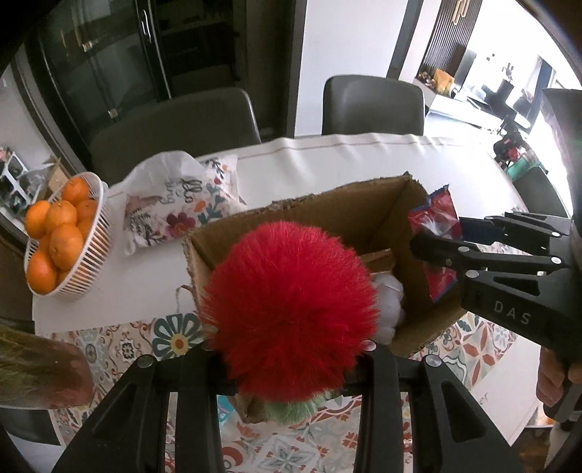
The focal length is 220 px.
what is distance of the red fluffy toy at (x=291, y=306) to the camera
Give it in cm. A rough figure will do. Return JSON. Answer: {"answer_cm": 7}
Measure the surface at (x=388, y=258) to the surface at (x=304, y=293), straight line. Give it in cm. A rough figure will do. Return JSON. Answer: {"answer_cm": 25}
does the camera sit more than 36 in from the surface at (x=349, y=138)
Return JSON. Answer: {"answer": false}
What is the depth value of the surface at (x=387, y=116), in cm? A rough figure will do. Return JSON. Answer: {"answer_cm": 49}
